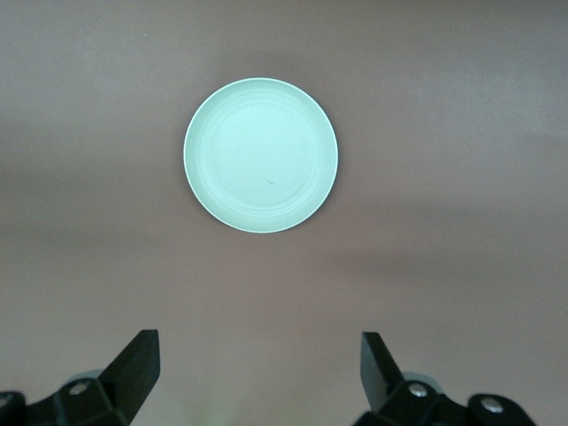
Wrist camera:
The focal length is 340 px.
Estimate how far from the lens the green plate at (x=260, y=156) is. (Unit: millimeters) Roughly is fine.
~522 millimeters.

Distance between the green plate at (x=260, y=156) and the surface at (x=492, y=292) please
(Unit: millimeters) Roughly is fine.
~446 millimeters.

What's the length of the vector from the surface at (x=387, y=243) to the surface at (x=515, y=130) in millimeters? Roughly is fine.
~258 millimeters.

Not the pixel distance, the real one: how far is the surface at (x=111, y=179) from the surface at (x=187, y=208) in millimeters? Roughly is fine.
~126 millimeters.

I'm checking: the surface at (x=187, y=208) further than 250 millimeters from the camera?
Yes.

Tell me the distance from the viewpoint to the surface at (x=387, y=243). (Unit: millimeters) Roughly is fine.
~555 millimeters.

